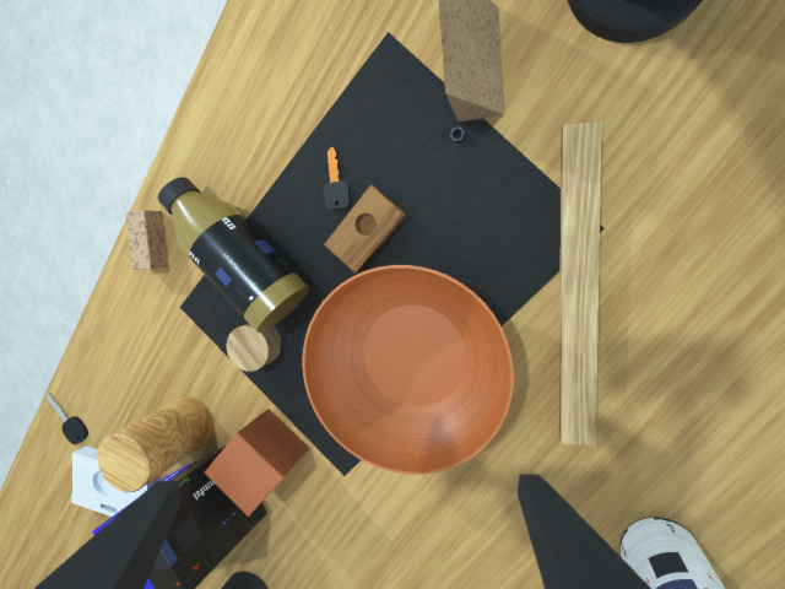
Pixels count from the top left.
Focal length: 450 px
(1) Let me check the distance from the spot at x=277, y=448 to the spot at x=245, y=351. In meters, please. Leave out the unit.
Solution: 0.084
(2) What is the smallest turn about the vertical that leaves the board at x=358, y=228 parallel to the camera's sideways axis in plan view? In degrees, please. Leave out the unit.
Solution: 49
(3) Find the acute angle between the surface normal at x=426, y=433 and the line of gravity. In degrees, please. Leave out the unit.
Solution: 42
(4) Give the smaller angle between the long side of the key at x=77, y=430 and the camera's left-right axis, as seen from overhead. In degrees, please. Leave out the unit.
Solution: 52
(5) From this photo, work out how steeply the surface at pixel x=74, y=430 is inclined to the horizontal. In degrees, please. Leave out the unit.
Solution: 1
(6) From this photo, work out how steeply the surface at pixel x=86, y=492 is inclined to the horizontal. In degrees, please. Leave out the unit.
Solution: 0
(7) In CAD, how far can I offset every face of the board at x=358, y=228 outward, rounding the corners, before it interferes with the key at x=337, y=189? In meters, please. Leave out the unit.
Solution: 0.007
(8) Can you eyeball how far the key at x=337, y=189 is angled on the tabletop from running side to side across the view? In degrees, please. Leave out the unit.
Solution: 85
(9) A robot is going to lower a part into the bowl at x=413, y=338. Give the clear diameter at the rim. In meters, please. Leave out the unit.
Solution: 0.148
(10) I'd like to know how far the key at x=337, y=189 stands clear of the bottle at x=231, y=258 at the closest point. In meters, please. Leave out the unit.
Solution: 0.054
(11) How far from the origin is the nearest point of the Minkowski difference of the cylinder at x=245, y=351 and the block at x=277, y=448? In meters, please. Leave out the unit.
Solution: 0.041
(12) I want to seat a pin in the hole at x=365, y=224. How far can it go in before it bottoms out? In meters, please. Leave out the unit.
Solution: 0.008
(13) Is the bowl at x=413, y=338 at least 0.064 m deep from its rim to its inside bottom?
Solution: no
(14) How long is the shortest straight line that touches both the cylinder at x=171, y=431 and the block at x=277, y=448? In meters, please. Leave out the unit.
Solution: 0.028
